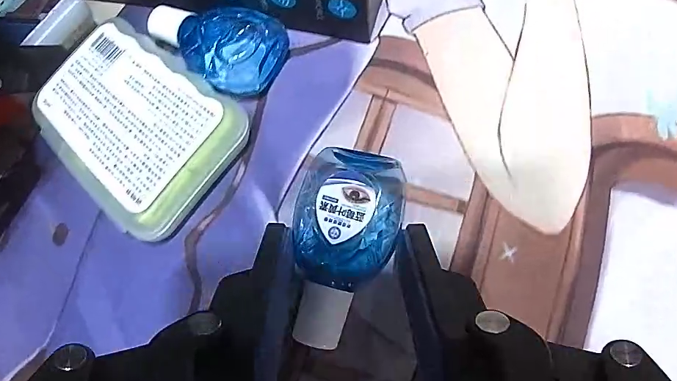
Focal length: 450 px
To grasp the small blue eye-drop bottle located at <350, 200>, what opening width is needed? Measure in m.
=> Roughly 0.025 metres
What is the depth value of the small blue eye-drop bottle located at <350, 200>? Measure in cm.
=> Roughly 11.3 centimetres
